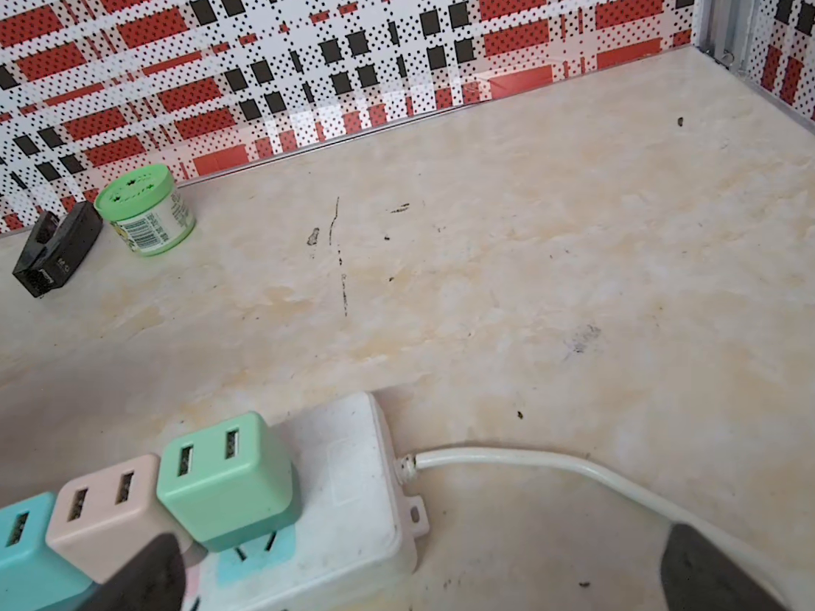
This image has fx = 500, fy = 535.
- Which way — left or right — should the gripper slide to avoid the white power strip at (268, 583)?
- right
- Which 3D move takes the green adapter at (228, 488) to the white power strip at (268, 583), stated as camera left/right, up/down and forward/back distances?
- 1.1 centimetres to the right, 4.0 centimetres down, 1.2 centimetres forward
